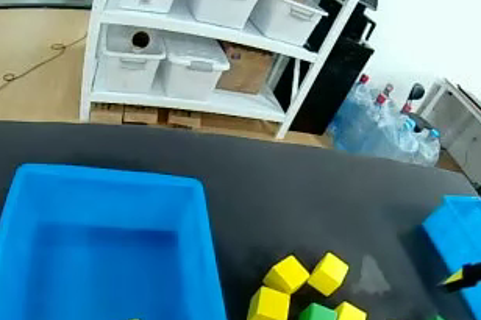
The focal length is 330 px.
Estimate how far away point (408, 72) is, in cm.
223.5
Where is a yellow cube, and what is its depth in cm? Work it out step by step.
Position in the image: (269, 305)
Endpoints: (249, 304), (288, 316)
Apparent size = sqrt((288 - 249)^2 + (316 - 304)^2) = 41 px
Physical size ≈ 3.7 cm
Distance from the camera = focal length * physical size / apparent size = 330 * 3.7 / 41 = 29.8 cm
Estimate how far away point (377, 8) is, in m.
1.78
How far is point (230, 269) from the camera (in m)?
0.33
